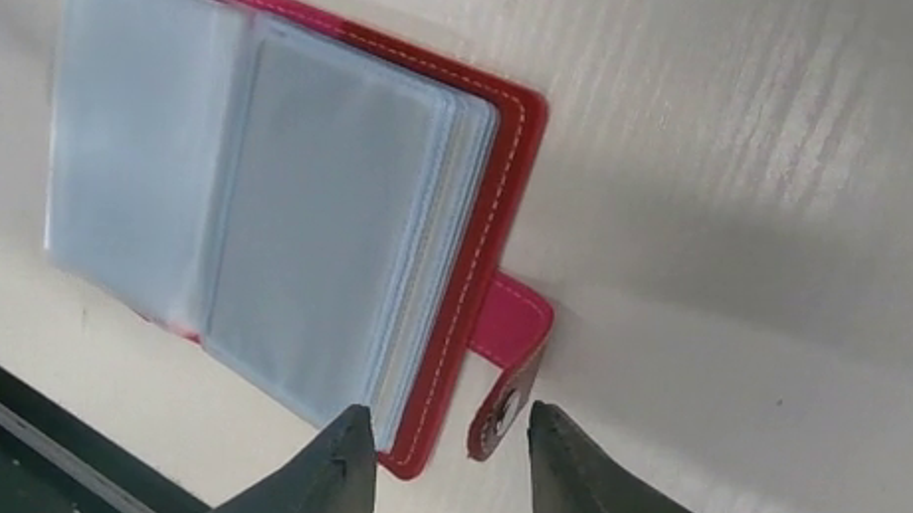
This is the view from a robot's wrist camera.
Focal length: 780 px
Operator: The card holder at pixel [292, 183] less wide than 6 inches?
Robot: Yes.
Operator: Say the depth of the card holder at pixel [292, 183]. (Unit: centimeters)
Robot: 19.6 centimeters.
